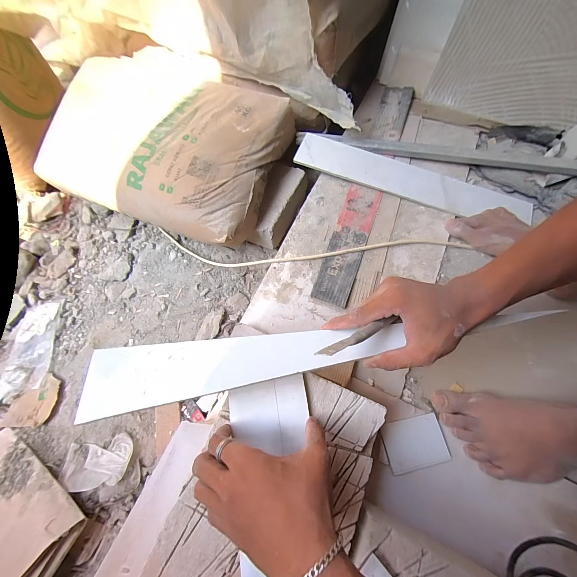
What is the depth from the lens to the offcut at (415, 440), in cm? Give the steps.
Edge pixels: (385, 451), (444, 434)
Real size across the view: about 9.0 cm
Size in the image = sqrt((444 - 385)^2 + (451 - 434)^2) = 61 px
Focal length: about 260 px
Distance from the camera = focal length * real size / size in the image = 260 * 9.0 / 61 = 38.4 cm
